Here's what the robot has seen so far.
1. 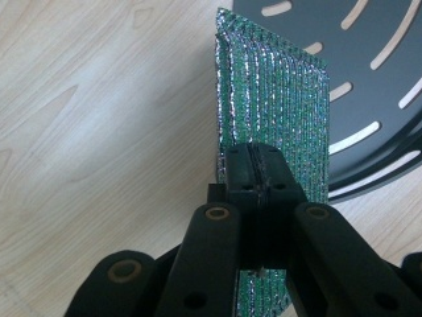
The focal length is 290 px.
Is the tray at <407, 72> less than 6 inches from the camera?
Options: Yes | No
No
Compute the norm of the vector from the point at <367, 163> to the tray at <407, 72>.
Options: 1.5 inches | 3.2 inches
3.2 inches
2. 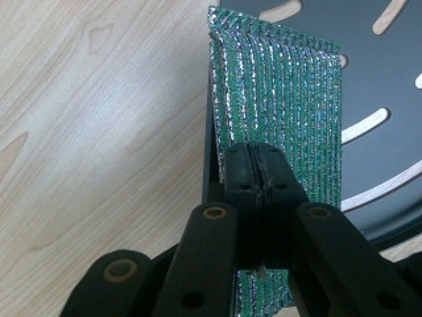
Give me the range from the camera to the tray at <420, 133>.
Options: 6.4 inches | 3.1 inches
6.4 inches
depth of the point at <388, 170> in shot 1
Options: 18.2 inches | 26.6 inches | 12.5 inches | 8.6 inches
8.6 inches
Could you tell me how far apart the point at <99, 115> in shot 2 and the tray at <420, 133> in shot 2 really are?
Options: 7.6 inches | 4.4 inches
7.6 inches
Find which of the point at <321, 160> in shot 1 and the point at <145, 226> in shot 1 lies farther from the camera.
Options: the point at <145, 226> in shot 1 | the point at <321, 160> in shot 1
the point at <145, 226> in shot 1
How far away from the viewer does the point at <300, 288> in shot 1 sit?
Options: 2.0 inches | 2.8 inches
2.8 inches
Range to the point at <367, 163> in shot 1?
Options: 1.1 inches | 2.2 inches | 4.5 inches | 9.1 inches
9.1 inches
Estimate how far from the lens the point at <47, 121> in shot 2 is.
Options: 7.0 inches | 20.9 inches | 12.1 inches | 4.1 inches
7.0 inches
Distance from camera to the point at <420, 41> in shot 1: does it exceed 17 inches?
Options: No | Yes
No
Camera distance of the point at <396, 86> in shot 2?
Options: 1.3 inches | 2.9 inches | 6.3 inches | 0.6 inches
6.3 inches
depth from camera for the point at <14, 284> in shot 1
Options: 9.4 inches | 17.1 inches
9.4 inches
